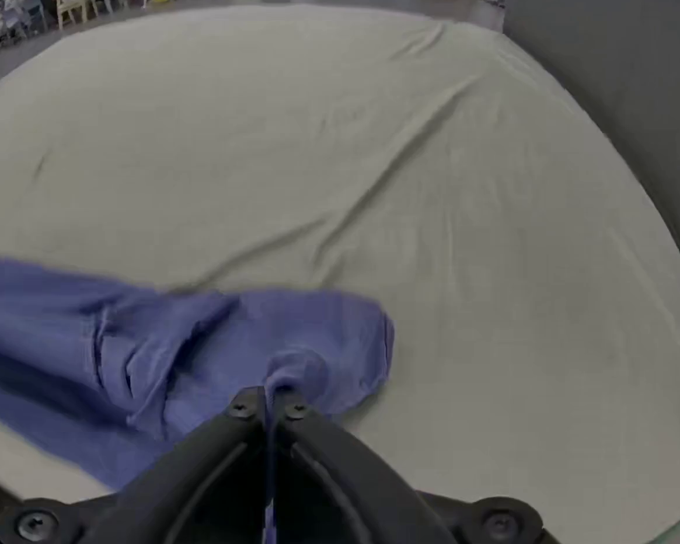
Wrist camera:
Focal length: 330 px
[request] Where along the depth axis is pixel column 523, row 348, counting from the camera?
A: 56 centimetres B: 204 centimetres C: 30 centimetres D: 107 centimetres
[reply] C
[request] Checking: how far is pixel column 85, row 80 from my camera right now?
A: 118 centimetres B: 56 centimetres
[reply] B
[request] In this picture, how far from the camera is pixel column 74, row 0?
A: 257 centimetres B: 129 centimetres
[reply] A
